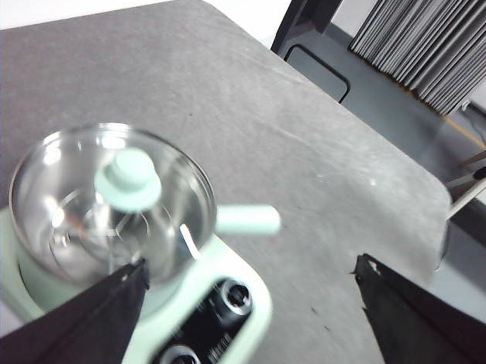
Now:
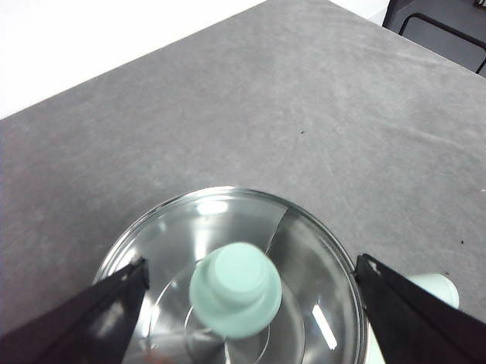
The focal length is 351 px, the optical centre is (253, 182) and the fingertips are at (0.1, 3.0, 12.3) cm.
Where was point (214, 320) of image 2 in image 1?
[113, 198]
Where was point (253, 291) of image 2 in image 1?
[143, 179]
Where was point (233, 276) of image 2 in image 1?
[130, 168]
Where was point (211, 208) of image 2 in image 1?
[112, 143]
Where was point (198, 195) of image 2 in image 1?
[105, 127]
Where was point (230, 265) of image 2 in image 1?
[128, 162]
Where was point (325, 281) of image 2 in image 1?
[194, 206]
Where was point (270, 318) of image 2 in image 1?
[152, 204]
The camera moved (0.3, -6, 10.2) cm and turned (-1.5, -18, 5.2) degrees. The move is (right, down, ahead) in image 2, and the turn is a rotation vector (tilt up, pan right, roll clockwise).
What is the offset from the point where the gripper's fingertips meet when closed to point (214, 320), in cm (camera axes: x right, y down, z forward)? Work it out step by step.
Match in image 1: (113, 198)
Lens distortion: small
Corrected for the turn = (113, 198) rotated by (1.5, 18, -5.2) degrees = (231, 195)
Disparity in y = 195 - 320 = -125 px
Pixels from centre = 195 - 182 = 13 px
Depth = (focal length * move down - pixels from centre * move ahead) / disparity = (351 * (-6) - 13 * 10.2) / (-125) = (-2106 - 132.6) / (-125) = -2238.6 / (-125) = 17.9 cm
Right of the camera = (x - centre x) * depth / focal length = (214 - 253) * 17.9 / 351 = -2.0 cm
Down from the camera = (y - centre y) * depth / focal length = (320 - 182) * 17.9 / 351 = 7.0 cm
From the fingertips = (right, down, depth) - fingertips = (-2.0, 7.0, 17.9) - (0.1, 3.0, 12.3) = (-2.1, 4.0, 5.6) cm
Between the fingers? no
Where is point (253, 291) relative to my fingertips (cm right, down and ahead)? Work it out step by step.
Match in image 1: (143, 179)
Lens distortion: small
Corrected for the turn = (143, 179) rotated by (1.5, 18, -5.2) degrees = (256, 175)
Disparity in y = 175 - 291 = -116 px
Pixels from centre = 175 - 182 = -7 px
Depth = (focal length * move down - pixels from centre * move ahead) / disparity = (351 * (-6) - (-7) * 10.2) / (-116) = (-2106 - (-71.4)) / (-116) = -2034.6 / (-116) = 17.5 cm
Right of the camera = (x - centre x) * depth / focal length = (253 - 253) * 17.5 / 351 = 0.0 cm
Down from the camera = (y - centre y) * depth / focal length = (291 - 182) * 17.5 / 351 = 5.4 cm
From the fingertips = (right, down, depth) - fingertips = (0.0, 5.4, 17.5) - (0.1, 3.0, 12.3) = (-0.1, 2.4, 5.2) cm
Between the fingers? no
